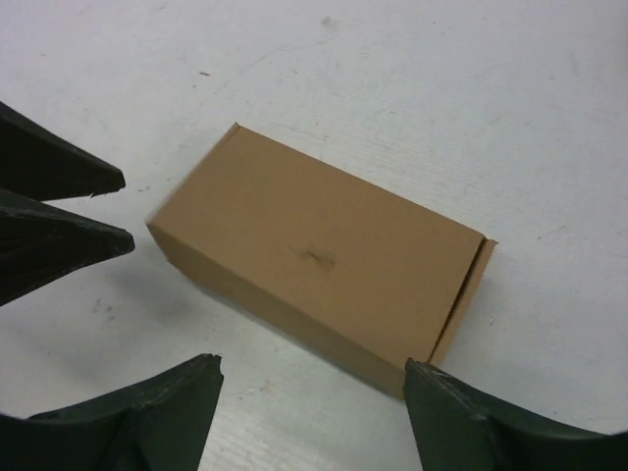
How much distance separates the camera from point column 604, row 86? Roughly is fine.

About 11 inches.

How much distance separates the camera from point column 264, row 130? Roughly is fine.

About 12 inches.

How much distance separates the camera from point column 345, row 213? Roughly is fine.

About 9 inches.

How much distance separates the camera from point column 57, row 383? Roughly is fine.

About 11 inches.

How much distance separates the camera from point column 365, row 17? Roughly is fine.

About 13 inches.

